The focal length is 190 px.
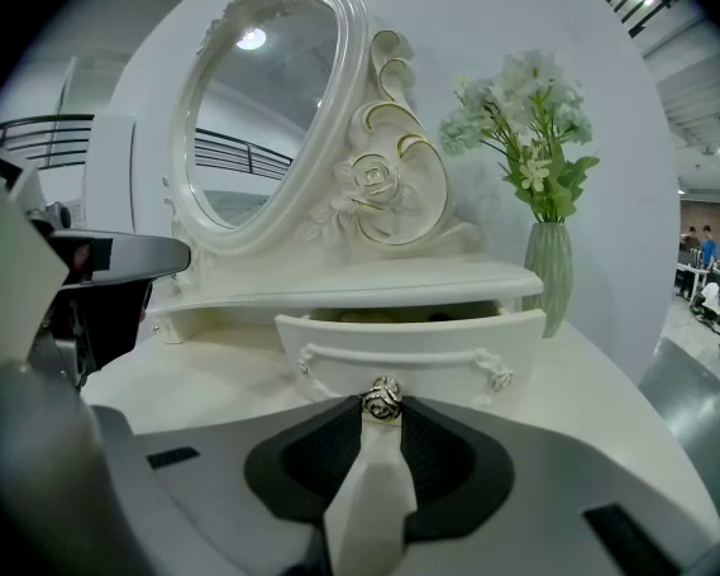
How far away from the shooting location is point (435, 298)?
97mm

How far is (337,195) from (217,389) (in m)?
0.28

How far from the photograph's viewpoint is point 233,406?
15.2 centimetres

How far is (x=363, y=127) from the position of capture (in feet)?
0.65

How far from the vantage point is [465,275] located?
0.374ft

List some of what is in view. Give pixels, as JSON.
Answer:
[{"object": "small white drawer", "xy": [409, 344]}]

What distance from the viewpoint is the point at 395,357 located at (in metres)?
0.10

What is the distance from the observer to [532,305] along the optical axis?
0.505ft

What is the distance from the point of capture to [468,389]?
0.10m

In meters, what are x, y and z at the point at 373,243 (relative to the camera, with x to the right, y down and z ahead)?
(0.017, -0.056, 0.238)

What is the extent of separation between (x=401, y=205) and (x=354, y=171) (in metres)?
0.07

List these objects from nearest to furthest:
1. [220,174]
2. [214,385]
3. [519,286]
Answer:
1. [519,286]
2. [214,385]
3. [220,174]

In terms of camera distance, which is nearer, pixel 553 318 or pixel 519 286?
pixel 519 286

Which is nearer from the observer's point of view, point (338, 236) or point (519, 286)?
point (519, 286)

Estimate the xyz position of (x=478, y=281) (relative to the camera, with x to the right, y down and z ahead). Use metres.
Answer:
(0.066, -0.004, 0.095)

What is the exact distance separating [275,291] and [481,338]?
0.500 ft

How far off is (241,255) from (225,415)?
0.877 ft

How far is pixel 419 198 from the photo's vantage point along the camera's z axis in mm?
207
